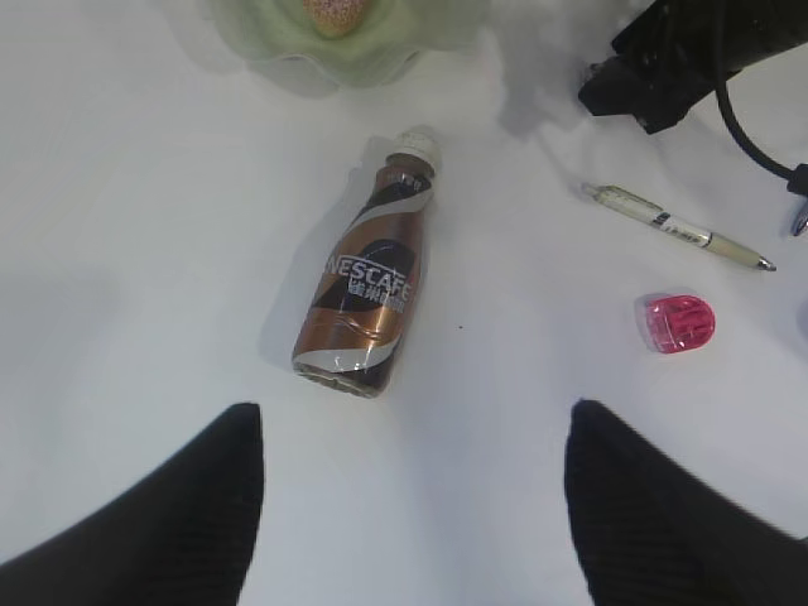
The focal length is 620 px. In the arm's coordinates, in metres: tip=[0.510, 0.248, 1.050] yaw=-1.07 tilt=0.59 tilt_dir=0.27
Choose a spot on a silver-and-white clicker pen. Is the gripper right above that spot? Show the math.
Silver-and-white clicker pen: pixel (615, 198)
Spot straight below the gripper: (343, 421)
Offset right in the picture ~ 0.185 m
Offset up in the picture ~ 0.154 m
Picture right, in the arm's axes = (cos(yaw), sin(yaw)) = (cos(-1.07), sin(-1.07)) = (0.480, -0.877)
Picture up, in the arm's axes = (-sin(yaw), cos(yaw)) = (0.877, 0.480)
Move = offset right * picture right + offset up * picture up = 0.185 * (0.480, -0.877) + 0.154 * (0.877, 0.480) = (0.224, -0.088) m
Target = tip + move = (0.510, 0.248) + (0.224, -0.088) = (0.734, 0.160) m
Length of the move = sqrt(0.224**2 + (-0.088)**2) = 0.241 m
Lined up (within 0.02 m)? 0.241 >= 0.02, so no
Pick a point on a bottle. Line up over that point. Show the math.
Bottle: pixel (360, 314)
Spot straight below the gripper: (343, 421)
Offset right in the picture ~ 0.004 m
Offset up in the picture ~ 0.058 m
Picture right, in the arm's axes = (cos(yaw), sin(yaw)) = (cos(-1.07), sin(-1.07)) = (0.480, -0.877)
Picture up, in the arm's axes = (-sin(yaw), cos(yaw)) = (0.877, 0.480)
Move = offset right * picture right + offset up * picture up = 0.004 * (0.480, -0.877) + 0.058 * (0.877, 0.480) = (0.053, 0.024) m
Target = tip + move = (0.510, 0.248) + (0.053, 0.024) = (0.563, 0.272) m
Length of the move = sqrt(0.053**2 + 0.024**2) = 0.058 m
Lined up before the move (within 0.02 m)? 0.058 >= 0.02, so no
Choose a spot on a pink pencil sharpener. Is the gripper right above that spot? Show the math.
Pink pencil sharpener: pixel (679, 322)
Spot straight below the gripper: (343, 421)
Offset right in the picture ~ 0.221 m
Offset up in the picture ~ 0.067 m
Picture right, in the arm's axes = (cos(yaw), sin(yaw)) = (cos(-1.07), sin(-1.07)) = (0.480, -0.877)
Picture up, in the arm's axes = (-sin(yaw), cos(yaw)) = (0.877, 0.480)
Move = offset right * picture right + offset up * picture up = 0.221 * (0.480, -0.877) + 0.067 * (0.877, 0.480) = (0.165, -0.162) m
Target = tip + move = (0.510, 0.248) + (0.165, -0.162) = (0.675, 0.086) m
Length of the move = sqrt(0.165**2 + (-0.162)**2) = 0.231 m
Lined up (within 0.02 m)? 0.231 >= 0.02, so no
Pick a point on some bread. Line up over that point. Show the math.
Bread: pixel (326, 19)
Spot straight below the gripper: (343, 421)
Offset right in the picture ~ -0.020 m
Offset up in the picture ~ 0.255 m
Picture right, in the arm's axes = (cos(yaw), sin(yaw)) = (cos(-1.07), sin(-1.07)) = (0.480, -0.877)
Picture up, in the arm's axes = (-sin(yaw), cos(yaw)) = (0.877, 0.480)
Move = offset right * picture right + offset up * picture up = -0.020 * (0.480, -0.877) + 0.255 * (0.877, 0.480) = (0.214, 0.140) m
Target = tip + move = (0.510, 0.248) + (0.214, 0.140) = (0.724, 0.388) m
Length of the move = sqrt(0.214**2 + 0.140**2) = 0.256 m
Lined up before the move (within 0.02 m)? 0.256 >= 0.02, so no
